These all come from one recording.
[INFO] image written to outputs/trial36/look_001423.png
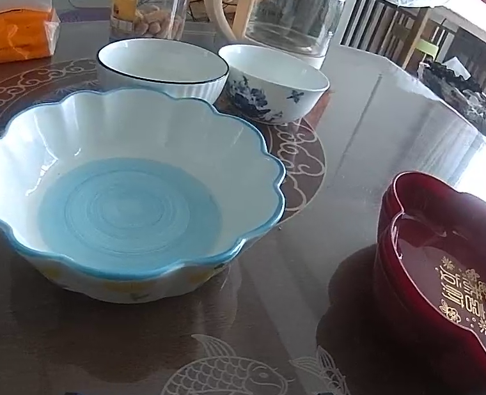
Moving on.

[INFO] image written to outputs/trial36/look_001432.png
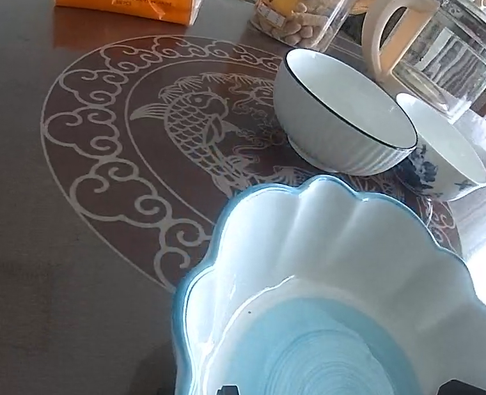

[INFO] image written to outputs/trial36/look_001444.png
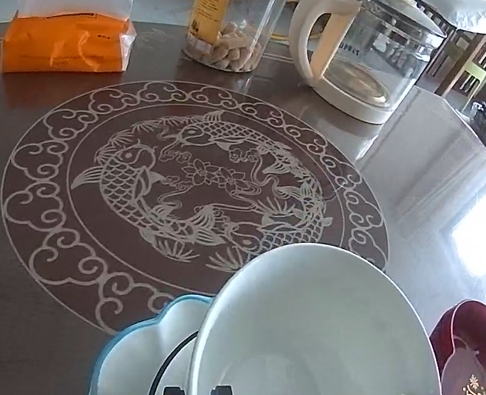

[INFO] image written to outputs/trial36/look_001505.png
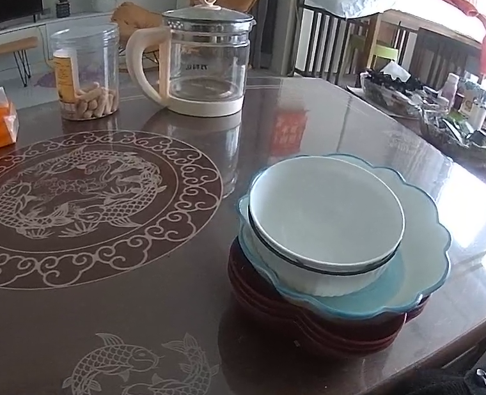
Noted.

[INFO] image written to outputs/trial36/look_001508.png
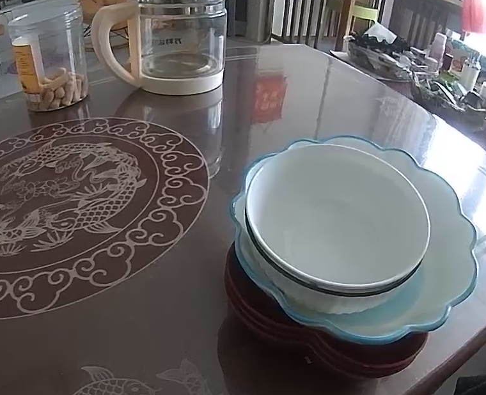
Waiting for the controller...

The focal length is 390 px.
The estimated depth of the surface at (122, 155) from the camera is 455mm.
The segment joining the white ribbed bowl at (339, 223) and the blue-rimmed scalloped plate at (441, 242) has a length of 81mm.
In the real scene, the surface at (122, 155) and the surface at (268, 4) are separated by 2375mm, point to point.
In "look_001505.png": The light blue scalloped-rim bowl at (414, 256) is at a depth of 289mm.
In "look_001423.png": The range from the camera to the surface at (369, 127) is 482mm.
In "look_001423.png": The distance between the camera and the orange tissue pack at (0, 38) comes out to 389mm.
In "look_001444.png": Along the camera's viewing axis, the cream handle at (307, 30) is 474mm out.
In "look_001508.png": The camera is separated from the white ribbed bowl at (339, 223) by 250mm.
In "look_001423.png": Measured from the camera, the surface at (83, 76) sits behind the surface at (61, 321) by 222mm.
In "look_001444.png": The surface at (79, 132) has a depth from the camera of 343mm.
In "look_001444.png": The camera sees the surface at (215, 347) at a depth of 129mm.
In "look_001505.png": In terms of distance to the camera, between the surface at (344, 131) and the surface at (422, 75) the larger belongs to the surface at (422, 75).
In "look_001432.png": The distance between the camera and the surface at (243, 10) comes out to 503mm.
